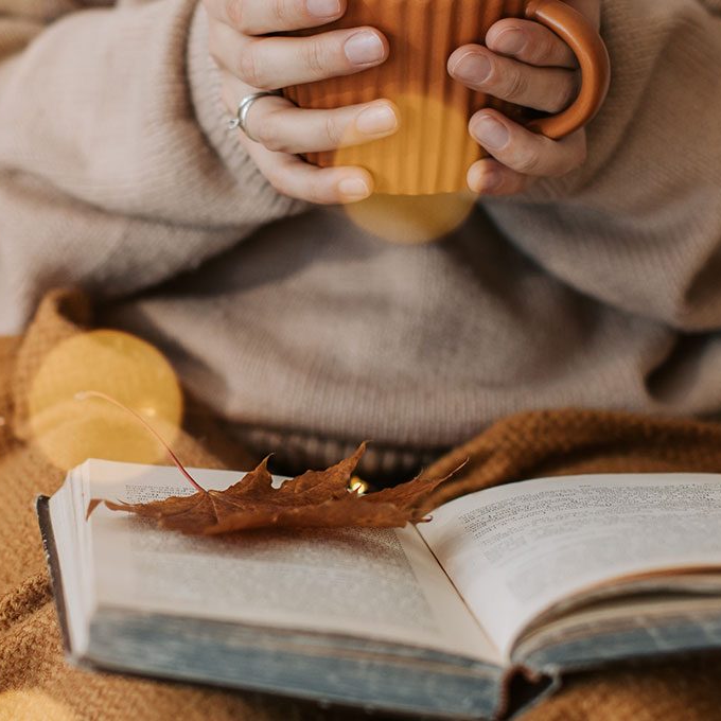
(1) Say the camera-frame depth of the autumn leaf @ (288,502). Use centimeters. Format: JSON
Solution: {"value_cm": 46.3}
